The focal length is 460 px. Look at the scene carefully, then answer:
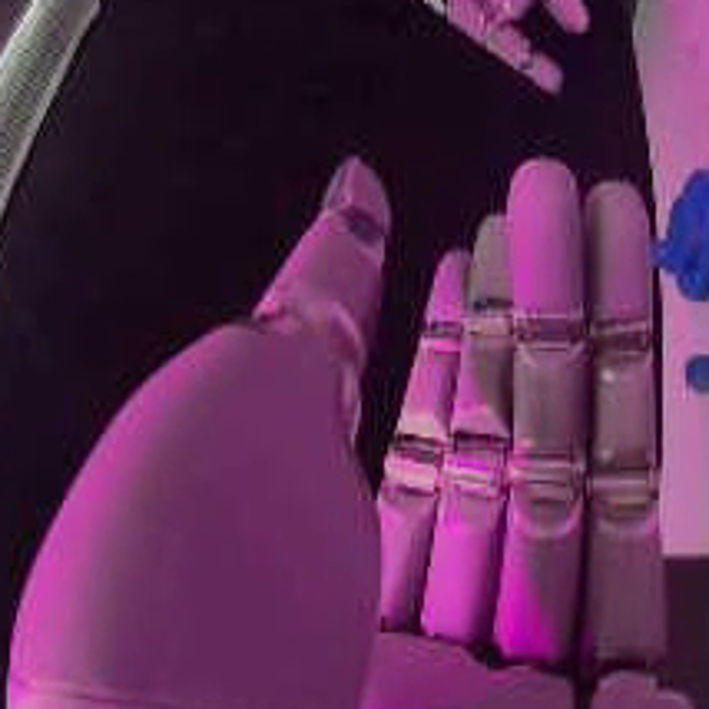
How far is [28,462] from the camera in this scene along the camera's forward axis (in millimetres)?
770

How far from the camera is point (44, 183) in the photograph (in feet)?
3.371

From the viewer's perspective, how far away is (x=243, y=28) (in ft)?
3.062

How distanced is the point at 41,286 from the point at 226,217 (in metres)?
0.529

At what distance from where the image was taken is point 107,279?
832 millimetres

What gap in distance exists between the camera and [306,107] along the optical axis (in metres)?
0.799

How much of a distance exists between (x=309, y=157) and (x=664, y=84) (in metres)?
0.594

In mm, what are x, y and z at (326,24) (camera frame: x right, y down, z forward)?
(-55, -557, 852)

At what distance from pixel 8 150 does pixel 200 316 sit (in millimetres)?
999

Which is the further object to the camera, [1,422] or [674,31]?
[1,422]

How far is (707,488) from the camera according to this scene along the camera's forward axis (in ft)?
0.628

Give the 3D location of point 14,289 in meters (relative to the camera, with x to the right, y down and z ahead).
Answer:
(-0.861, -0.137, 0.938)

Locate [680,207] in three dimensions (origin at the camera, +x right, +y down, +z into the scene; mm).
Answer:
(193, -70, 220)

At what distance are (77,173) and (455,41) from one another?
92.7cm

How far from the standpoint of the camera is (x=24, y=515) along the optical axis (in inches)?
29.00

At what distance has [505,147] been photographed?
2.171 feet

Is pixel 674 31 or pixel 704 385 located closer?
pixel 704 385

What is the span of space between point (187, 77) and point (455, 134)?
654mm

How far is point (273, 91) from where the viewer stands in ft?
2.751

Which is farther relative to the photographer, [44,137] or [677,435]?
[44,137]

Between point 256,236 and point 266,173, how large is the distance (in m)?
0.106

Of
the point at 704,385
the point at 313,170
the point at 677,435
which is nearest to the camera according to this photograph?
the point at 704,385

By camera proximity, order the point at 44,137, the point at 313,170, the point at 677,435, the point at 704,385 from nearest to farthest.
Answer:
the point at 704,385
the point at 677,435
the point at 313,170
the point at 44,137
